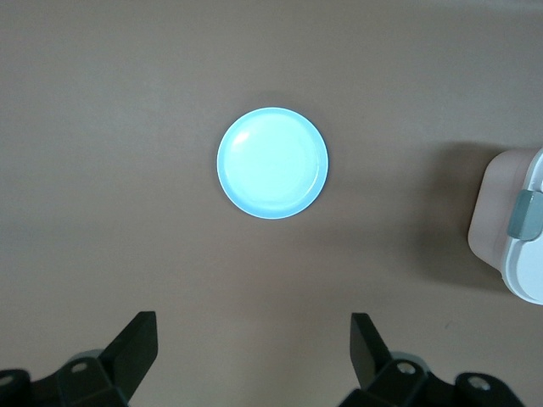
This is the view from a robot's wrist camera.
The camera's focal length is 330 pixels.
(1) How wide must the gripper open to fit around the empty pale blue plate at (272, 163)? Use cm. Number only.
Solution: 18.8
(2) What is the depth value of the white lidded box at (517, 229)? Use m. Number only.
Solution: 0.430
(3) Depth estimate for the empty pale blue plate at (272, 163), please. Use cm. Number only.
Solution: 56.5
